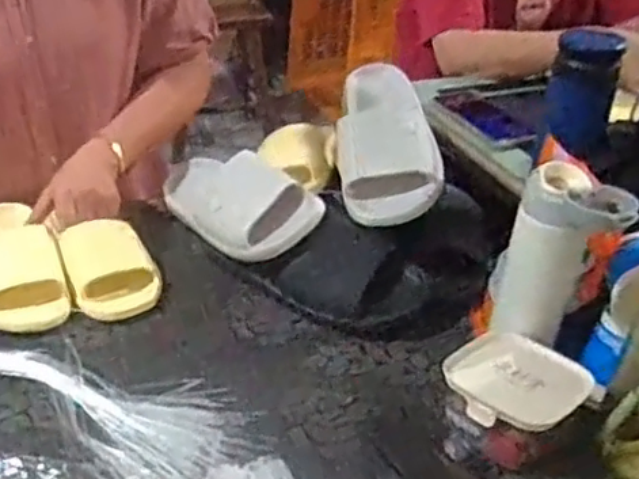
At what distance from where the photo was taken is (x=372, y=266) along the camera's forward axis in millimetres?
895

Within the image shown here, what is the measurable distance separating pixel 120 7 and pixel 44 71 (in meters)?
0.129

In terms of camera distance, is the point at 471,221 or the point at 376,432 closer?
the point at 376,432

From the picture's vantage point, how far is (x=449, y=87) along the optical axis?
46.38 inches

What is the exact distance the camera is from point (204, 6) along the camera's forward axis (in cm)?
107.0

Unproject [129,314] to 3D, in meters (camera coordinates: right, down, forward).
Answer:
(-0.208, 0.082, 0.856)

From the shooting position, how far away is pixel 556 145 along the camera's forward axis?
89.0 centimetres

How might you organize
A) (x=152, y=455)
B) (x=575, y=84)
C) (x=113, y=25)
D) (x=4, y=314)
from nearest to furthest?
1. (x=152, y=455)
2. (x=4, y=314)
3. (x=575, y=84)
4. (x=113, y=25)

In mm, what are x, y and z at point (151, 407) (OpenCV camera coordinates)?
(-159, 160, 740)

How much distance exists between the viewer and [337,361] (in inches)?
32.97

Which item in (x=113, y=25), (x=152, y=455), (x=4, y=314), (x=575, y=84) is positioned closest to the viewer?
(x=152, y=455)

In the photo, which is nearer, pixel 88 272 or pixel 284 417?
pixel 284 417

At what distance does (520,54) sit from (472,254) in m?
0.425

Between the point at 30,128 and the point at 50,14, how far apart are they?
0.466ft

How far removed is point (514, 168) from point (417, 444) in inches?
16.93

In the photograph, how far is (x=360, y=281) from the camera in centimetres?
88.9

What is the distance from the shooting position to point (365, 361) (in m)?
0.837

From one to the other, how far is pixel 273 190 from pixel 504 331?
295mm

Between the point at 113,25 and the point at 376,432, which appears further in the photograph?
the point at 113,25

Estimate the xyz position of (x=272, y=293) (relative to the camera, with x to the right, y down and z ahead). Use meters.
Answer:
(-0.054, 0.061, 0.895)

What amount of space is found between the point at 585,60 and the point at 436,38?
1.530 feet

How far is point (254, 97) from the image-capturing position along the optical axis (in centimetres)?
291.1

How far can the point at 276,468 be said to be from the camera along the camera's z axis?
662 mm
